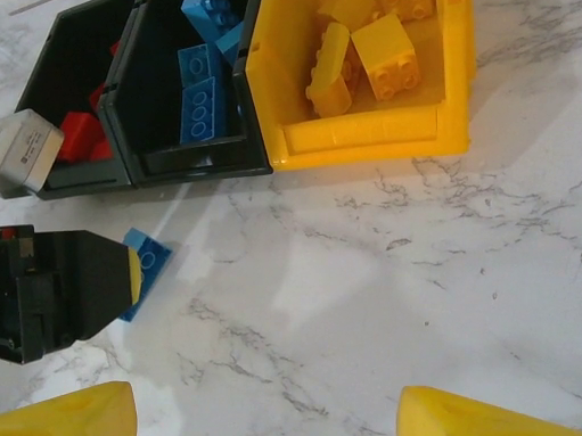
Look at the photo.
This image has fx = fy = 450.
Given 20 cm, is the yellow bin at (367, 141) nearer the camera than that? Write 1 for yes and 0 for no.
0
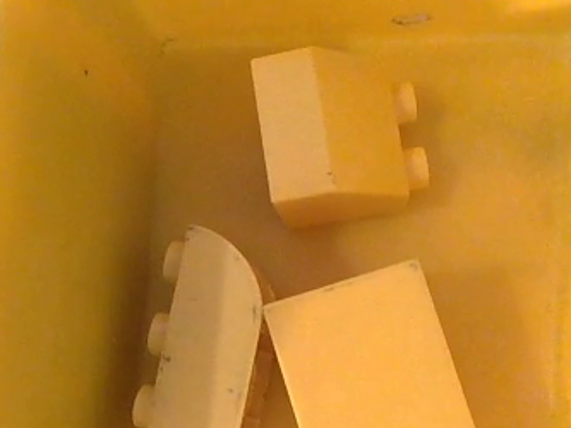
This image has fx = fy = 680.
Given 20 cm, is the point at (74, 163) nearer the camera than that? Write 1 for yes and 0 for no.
1
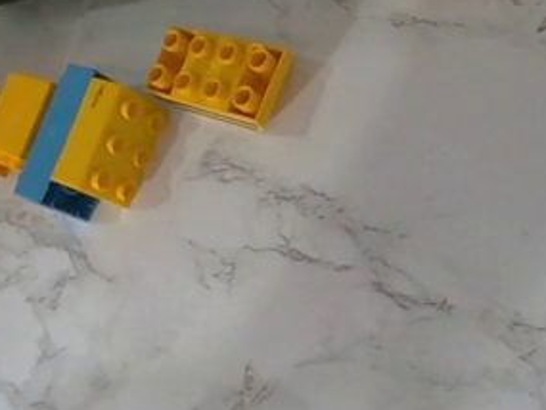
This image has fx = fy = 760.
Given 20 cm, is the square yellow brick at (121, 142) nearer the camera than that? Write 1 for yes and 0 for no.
0
